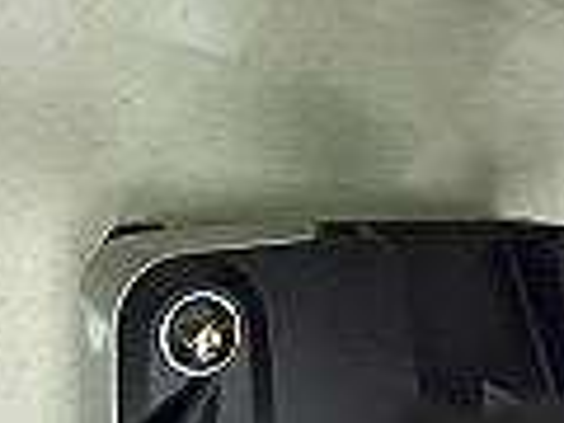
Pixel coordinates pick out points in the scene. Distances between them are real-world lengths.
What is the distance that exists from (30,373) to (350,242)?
0.407 m

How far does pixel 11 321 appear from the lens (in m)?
0.486

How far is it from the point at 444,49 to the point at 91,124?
2.034 ft

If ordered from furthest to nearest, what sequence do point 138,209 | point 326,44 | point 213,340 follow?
point 326,44
point 138,209
point 213,340

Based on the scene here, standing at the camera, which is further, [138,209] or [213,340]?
[138,209]

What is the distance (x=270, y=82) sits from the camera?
635 mm

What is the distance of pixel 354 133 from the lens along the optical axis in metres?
0.684

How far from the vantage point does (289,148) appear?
2.082 ft

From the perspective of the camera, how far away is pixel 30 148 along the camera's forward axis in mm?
507

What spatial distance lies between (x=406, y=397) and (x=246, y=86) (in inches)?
18.12

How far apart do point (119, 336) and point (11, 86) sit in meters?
0.398

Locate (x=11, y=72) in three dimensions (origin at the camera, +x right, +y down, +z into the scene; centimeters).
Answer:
(-32.2, -16.5, 50.7)

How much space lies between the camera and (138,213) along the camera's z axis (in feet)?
1.778

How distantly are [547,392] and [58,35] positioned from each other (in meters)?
0.681

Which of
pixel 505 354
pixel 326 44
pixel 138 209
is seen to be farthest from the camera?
pixel 326 44

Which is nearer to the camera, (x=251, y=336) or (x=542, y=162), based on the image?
(x=251, y=336)

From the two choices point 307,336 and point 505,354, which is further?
point 505,354

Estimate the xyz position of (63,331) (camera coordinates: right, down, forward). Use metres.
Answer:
(-0.258, 0.142, 0.503)

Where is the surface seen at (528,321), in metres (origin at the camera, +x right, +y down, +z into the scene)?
(0.255, 0.114, 0.440)

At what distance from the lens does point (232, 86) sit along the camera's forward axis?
0.611 meters

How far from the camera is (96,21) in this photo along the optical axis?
1.799ft

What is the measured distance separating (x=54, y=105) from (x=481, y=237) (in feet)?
1.706

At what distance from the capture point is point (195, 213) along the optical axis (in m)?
0.568
